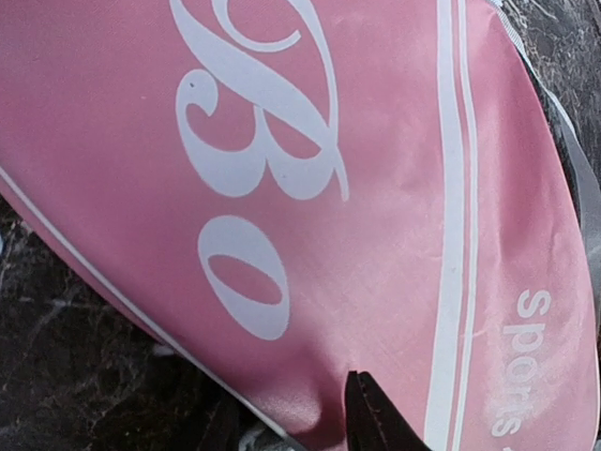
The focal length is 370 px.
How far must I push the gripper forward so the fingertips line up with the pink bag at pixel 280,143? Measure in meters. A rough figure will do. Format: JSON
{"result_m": 0.03}

